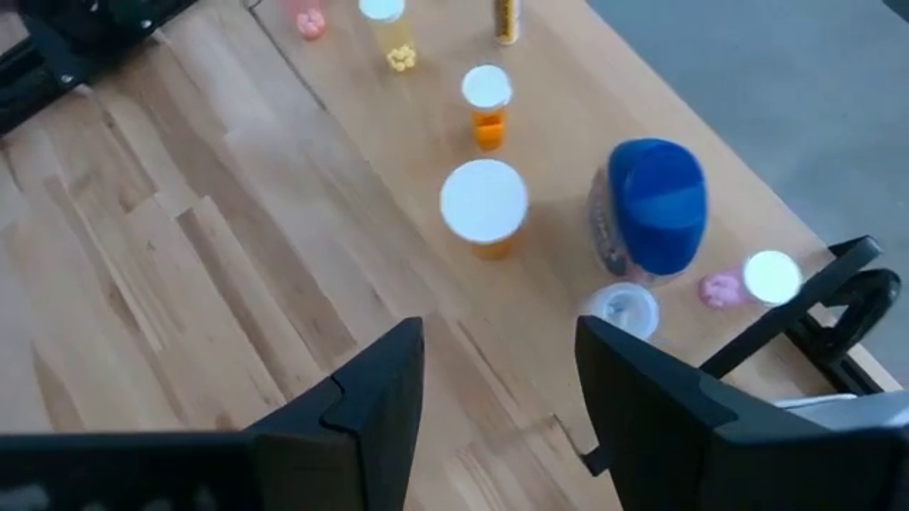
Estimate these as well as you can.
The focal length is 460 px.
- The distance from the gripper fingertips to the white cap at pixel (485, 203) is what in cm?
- 13.8 cm
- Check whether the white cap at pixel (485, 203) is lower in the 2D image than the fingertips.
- No
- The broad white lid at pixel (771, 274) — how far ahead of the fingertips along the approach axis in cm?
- 11.0 cm
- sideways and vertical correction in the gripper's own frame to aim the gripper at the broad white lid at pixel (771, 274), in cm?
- Right 14.0 cm, then down 3.1 cm
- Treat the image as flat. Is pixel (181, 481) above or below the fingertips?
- Below
